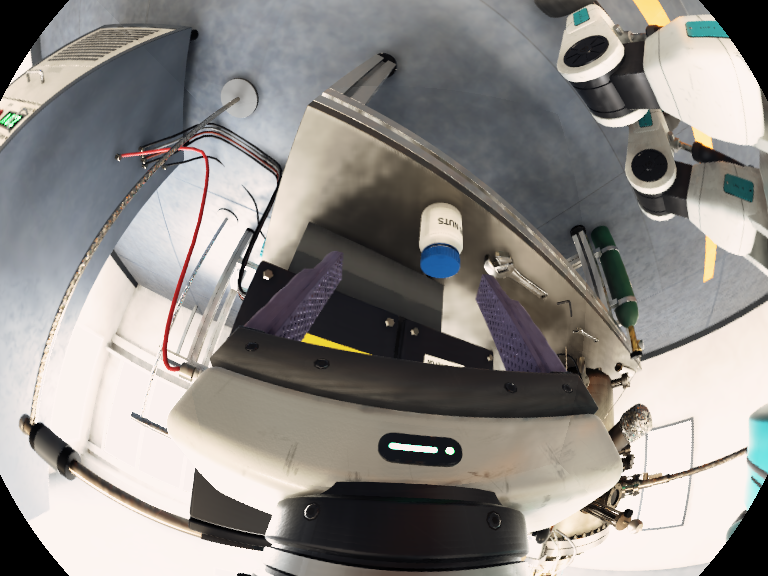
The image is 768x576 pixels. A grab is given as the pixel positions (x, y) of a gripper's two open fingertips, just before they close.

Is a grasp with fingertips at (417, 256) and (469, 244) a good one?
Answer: Yes

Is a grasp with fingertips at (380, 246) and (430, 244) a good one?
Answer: No

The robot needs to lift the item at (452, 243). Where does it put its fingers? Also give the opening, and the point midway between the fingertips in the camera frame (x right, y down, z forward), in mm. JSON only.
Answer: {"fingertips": [[413, 246], [469, 248]], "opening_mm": 75, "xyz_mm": [76, -55, 334]}

